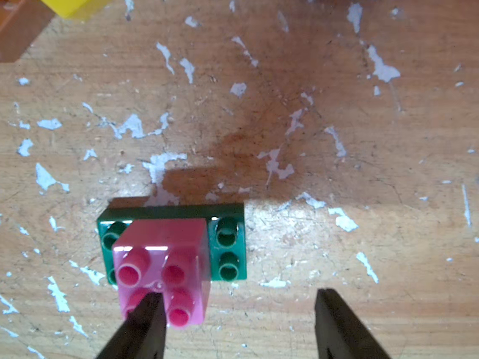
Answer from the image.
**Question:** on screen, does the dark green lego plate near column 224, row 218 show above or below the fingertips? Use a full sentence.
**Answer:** The dark green lego plate near column 224, row 218 appears above the fingertips in the image.

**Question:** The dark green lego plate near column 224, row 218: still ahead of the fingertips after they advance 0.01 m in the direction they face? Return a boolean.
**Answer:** True

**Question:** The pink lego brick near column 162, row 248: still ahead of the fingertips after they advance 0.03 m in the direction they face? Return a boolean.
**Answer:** False

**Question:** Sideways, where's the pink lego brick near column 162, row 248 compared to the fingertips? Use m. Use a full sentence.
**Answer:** Taken left-right from the claw, the pink lego brick near column 162, row 248 is located 0.028 m left.

